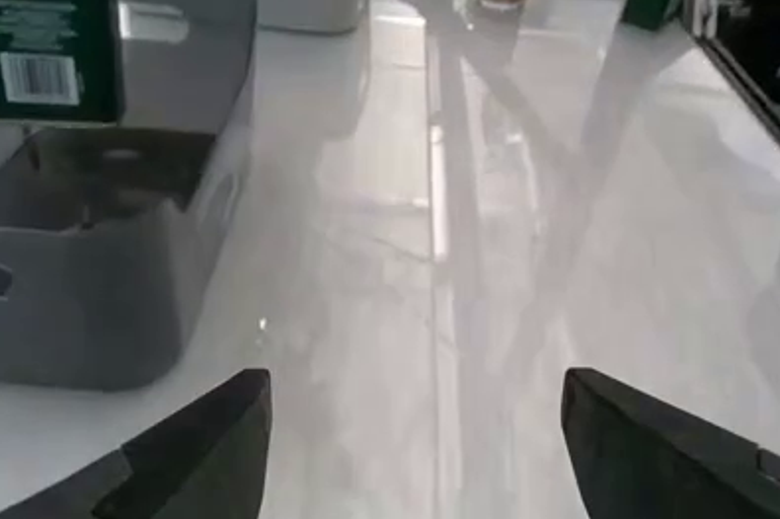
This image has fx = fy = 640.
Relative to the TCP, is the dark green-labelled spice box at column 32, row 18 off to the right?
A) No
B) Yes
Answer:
A
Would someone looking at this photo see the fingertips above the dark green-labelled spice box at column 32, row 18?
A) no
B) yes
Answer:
A
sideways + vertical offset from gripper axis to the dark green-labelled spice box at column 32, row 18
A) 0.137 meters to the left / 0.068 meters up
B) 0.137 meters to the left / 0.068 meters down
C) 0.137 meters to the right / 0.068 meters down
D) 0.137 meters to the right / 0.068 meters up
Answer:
A
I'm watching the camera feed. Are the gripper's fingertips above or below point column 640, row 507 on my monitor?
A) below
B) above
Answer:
B
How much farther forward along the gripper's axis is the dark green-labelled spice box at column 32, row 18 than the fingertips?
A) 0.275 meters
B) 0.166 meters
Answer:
B
